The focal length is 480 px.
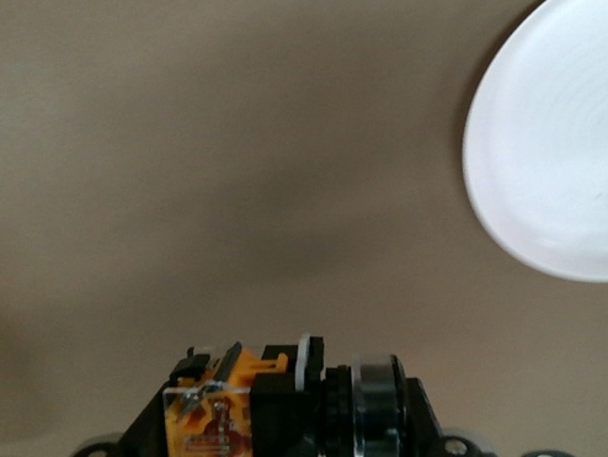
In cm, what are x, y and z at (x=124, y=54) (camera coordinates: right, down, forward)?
(-10.6, -10.3, 28.4)

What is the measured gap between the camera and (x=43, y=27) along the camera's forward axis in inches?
11.14

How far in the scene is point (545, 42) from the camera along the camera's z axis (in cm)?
24.6

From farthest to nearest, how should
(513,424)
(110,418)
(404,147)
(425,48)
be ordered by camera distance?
1. (110,418)
2. (513,424)
3. (404,147)
4. (425,48)

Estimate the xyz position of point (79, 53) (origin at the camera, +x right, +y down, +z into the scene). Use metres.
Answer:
(-0.134, -0.105, 0.288)

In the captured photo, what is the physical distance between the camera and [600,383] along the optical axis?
0.36 m

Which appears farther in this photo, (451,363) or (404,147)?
(451,363)

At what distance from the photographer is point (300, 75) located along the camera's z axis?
0.28m

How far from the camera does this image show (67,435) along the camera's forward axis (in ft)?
1.54

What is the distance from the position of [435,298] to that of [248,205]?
14.8 centimetres

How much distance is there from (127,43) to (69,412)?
347mm

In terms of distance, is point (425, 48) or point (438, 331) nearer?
point (425, 48)

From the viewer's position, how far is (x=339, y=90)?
278 mm

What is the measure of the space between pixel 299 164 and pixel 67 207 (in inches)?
6.73

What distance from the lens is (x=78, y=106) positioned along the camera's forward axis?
304 mm

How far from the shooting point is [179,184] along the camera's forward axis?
0.32m

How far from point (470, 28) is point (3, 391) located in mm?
490

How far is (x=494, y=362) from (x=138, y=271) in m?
0.28

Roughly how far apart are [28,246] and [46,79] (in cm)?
13.3

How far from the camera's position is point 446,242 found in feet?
1.03

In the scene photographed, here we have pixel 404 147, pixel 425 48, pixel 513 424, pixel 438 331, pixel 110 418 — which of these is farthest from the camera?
pixel 110 418

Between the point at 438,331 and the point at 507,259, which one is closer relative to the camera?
the point at 507,259

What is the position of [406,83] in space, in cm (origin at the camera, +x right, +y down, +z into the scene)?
(5.9, -8.4, 27.1)
